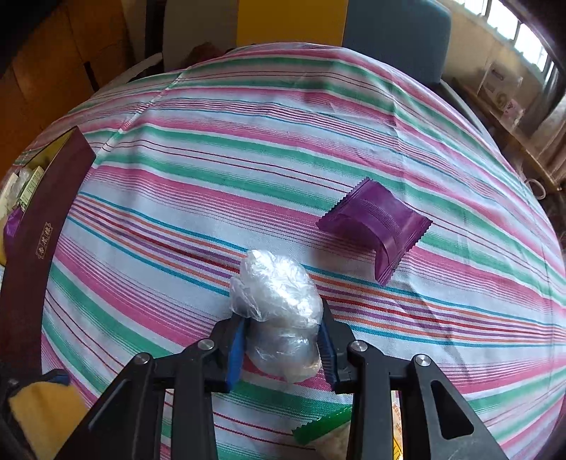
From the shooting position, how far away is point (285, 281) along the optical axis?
0.09 meters

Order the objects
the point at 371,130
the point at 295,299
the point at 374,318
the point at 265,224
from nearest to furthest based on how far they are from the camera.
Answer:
the point at 295,299 < the point at 374,318 < the point at 265,224 < the point at 371,130

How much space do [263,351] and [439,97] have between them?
46.4cm

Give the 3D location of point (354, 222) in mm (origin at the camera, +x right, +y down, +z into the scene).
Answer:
(45, -16, 127)

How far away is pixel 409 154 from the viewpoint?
0.20 metres

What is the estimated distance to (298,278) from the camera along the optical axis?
0.09 metres

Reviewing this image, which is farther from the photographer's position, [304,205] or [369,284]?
[304,205]

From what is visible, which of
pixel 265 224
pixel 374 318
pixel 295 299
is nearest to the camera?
pixel 295 299

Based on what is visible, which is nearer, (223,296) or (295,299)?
(295,299)

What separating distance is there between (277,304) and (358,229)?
77mm

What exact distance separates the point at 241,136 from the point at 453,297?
0.23 meters

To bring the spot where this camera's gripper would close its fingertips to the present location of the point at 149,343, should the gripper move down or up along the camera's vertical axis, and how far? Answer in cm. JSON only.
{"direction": "down", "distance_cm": 2.1}

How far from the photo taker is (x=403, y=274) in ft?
0.44

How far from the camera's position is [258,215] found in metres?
0.15

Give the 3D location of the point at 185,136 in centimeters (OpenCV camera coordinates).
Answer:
(-9.8, -11.6, 18.8)

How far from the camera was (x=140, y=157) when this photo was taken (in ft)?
0.56

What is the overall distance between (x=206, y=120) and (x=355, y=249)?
20.2 cm

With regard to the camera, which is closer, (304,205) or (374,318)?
(374,318)

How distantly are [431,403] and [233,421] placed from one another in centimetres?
10.1

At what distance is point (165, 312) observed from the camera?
0.12 metres

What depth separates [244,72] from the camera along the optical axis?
24.4 cm

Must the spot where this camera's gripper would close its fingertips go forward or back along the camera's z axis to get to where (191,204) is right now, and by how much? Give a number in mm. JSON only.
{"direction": "forward", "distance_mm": 23}

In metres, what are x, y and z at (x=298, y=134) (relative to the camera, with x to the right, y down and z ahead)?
(0.017, -0.111, 0.192)

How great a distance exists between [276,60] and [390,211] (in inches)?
11.36

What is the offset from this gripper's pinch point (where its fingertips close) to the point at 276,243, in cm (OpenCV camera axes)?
(-0.4, -4.0, 1.2)

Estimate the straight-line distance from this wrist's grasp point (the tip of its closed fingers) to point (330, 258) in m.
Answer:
0.04

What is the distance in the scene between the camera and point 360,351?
68mm
